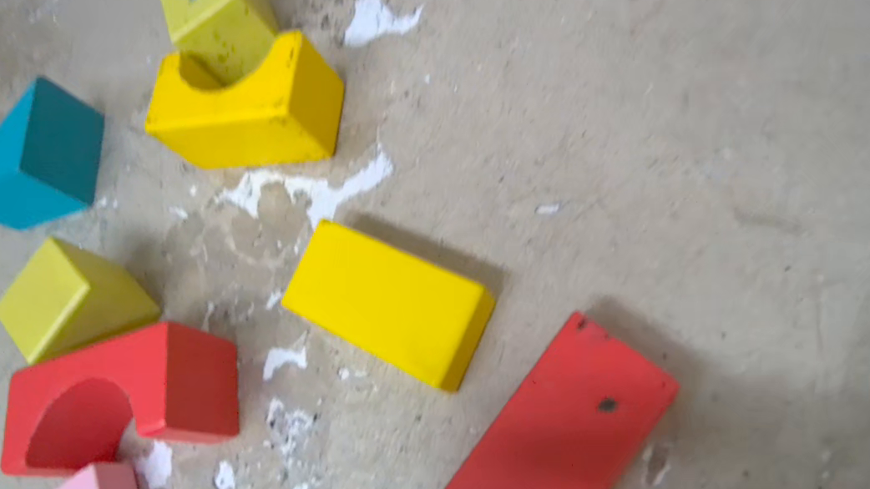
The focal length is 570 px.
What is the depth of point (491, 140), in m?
0.178
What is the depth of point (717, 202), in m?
0.150
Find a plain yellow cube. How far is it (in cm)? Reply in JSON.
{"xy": [407, 310], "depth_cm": 15.5}
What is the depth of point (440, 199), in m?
0.178
